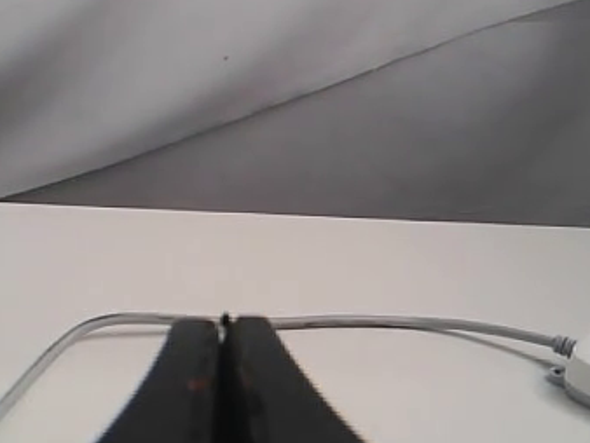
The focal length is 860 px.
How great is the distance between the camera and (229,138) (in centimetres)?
99.2

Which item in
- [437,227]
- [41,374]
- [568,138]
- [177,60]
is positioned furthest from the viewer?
[568,138]

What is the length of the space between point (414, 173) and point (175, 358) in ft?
3.338

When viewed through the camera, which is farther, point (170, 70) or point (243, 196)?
point (243, 196)

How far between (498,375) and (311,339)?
11.7cm

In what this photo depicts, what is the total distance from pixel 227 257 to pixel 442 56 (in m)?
0.499

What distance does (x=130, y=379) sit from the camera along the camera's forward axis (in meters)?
0.487

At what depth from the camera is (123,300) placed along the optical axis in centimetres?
56.4

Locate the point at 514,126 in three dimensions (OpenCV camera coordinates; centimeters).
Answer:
(27.4, -12.1, 111.5)

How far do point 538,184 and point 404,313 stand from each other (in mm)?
621

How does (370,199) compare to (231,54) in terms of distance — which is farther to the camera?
(370,199)

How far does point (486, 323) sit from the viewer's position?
60.3 cm

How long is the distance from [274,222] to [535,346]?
231mm

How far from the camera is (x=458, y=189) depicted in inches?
44.72

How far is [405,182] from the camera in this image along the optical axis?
43.44 inches

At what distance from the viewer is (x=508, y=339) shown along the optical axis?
60.1 cm

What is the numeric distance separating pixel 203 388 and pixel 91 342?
0.438 metres

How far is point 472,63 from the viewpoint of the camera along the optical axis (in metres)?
1.053

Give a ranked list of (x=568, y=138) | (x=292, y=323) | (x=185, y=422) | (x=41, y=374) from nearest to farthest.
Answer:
(x=185, y=422) → (x=41, y=374) → (x=292, y=323) → (x=568, y=138)

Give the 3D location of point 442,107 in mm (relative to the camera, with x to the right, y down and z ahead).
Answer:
(179, -140, 1070)

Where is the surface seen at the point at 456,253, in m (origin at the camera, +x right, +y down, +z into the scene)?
(0.130, 0.026, 0.717)

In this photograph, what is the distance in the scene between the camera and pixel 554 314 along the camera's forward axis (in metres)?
0.639

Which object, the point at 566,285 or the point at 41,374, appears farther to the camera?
the point at 566,285
